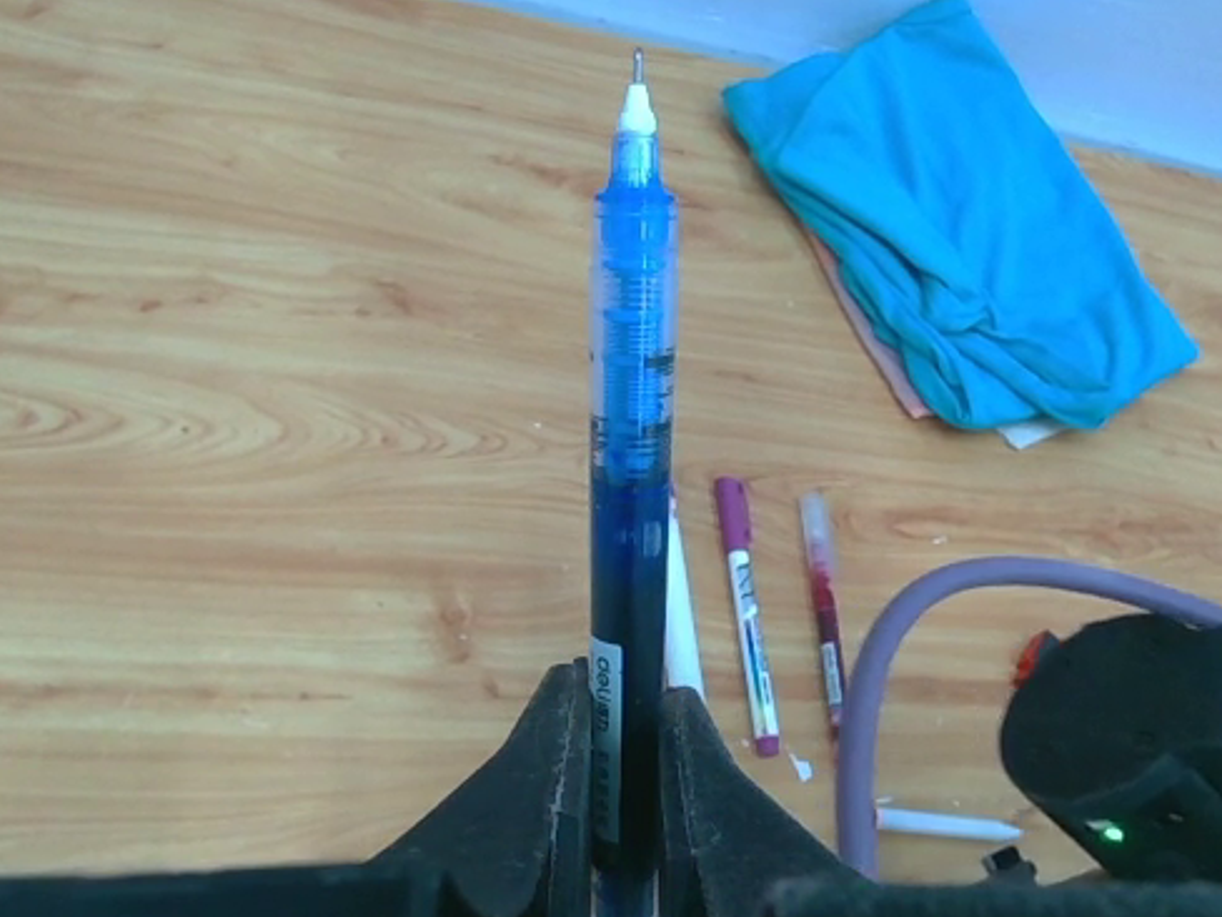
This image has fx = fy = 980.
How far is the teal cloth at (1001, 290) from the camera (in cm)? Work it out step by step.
Real size ≈ 28.2 cm
Endpoints: (841, 53), (1094, 427)
Size in pixels = √((1094 - 841)² + (427 - 53)²) = 452 px
Depth = focal length × real size / size in pixels = 980 × 28.2 / 452 = 61.1 cm
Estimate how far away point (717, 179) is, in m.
0.598
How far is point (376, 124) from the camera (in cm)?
54.0
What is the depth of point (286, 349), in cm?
46.3
